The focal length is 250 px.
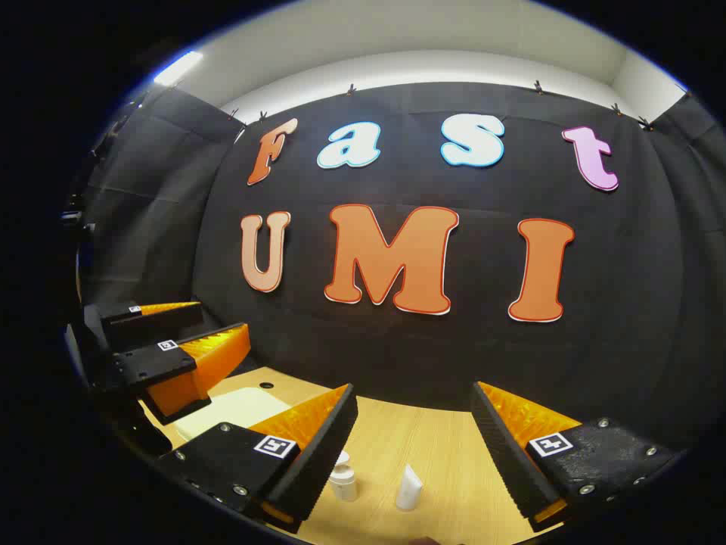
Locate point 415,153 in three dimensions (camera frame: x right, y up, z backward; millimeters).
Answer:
(135, 393, -615)

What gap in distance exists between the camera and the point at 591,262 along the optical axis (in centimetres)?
41.6

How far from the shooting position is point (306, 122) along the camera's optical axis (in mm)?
814

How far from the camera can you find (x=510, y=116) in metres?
0.486

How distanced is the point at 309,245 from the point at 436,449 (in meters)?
0.740

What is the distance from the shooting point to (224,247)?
3.040ft

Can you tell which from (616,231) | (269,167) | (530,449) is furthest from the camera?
(269,167)

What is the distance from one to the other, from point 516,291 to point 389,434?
0.547 m

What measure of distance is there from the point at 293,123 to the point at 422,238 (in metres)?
0.843

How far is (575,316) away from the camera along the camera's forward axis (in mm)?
439

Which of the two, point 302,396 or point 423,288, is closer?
point 423,288

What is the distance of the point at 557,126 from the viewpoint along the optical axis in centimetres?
41.9

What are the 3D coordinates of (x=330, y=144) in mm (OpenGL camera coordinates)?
(-139, 505, -748)

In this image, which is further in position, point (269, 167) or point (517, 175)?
point (269, 167)

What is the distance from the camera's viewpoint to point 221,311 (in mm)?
939

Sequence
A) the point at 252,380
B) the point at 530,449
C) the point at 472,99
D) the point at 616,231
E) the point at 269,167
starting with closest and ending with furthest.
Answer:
the point at 530,449, the point at 616,231, the point at 472,99, the point at 252,380, the point at 269,167

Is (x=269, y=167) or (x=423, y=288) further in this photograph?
(x=269, y=167)

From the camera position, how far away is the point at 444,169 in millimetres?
579

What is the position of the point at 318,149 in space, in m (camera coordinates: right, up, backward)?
(-0.181, 0.496, -0.765)

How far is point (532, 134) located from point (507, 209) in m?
0.304

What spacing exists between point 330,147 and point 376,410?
3.242 feet

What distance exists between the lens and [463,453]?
15.50 inches

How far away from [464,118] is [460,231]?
0.424 metres
